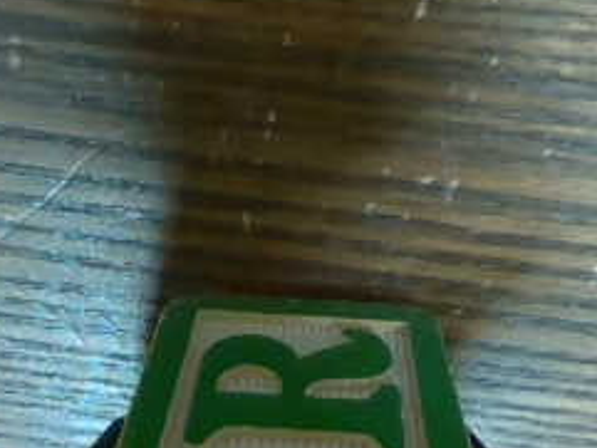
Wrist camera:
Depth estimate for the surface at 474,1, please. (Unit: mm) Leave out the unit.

79

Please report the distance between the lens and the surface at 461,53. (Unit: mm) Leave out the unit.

82

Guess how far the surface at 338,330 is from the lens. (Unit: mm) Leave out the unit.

91

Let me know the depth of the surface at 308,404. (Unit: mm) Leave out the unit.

80

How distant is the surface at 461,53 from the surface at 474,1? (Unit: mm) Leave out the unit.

6

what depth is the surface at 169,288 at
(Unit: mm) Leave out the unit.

98

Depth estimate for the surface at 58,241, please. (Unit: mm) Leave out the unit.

95

